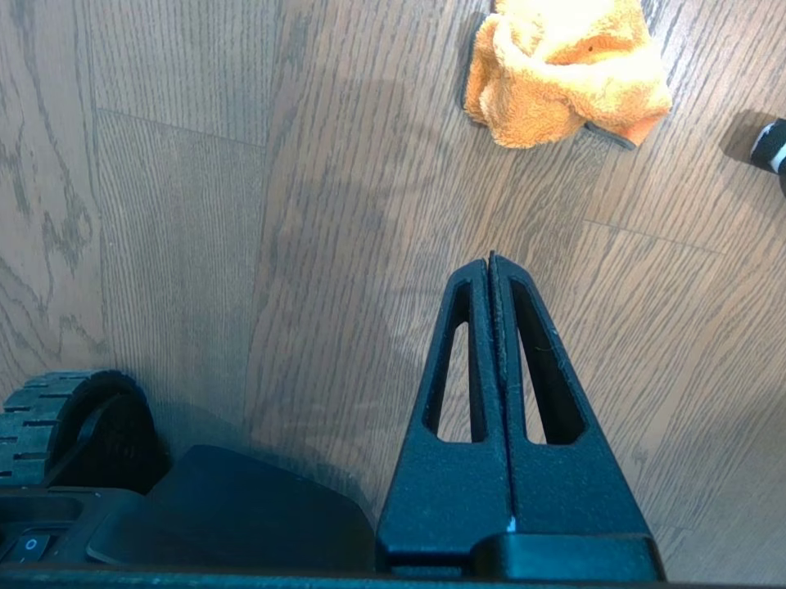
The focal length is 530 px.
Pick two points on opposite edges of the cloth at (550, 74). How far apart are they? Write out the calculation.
Actual size ≈ 12.9 cm
Endpoints: (468, 74), (666, 74)
Size in the image = 666 − 468 = 198 px
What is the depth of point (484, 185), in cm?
41.3
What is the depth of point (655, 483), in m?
0.540
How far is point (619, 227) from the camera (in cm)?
42.2
